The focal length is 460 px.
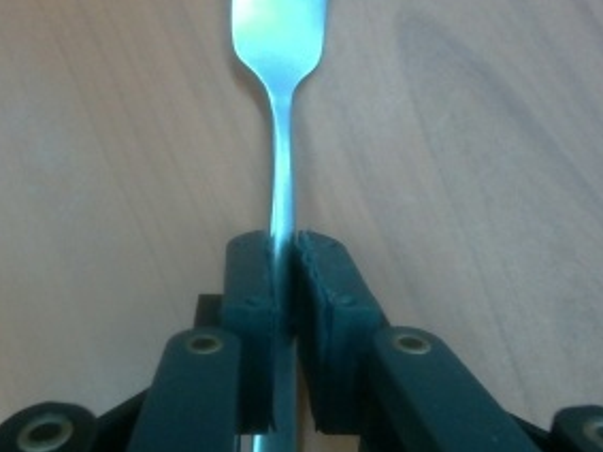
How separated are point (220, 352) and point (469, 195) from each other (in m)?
0.08

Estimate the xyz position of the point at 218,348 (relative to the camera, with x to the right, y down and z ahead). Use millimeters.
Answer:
(-12, 18, 67)

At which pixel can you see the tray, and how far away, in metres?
(54, 141), 0.118 metres

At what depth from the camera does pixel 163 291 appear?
0.12m

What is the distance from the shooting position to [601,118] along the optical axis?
11.7cm

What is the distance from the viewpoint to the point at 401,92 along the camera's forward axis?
0.12m

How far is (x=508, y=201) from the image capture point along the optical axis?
11.6cm

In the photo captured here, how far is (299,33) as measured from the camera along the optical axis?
0.318ft

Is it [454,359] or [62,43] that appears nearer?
[454,359]

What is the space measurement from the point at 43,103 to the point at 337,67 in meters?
0.08

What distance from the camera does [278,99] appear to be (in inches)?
4.35

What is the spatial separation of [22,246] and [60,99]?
0.04 meters

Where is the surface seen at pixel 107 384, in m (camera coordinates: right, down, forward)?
(-0.050, 0.041, 0.114)

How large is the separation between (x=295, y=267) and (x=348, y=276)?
0.047 feet

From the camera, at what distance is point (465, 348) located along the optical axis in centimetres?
11.4

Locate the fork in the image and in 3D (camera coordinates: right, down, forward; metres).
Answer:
(275,45), at (-0.005, -0.037, 0.095)

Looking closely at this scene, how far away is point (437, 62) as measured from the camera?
0.387ft

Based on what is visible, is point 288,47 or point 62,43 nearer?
point 288,47

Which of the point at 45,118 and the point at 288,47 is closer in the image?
the point at 288,47
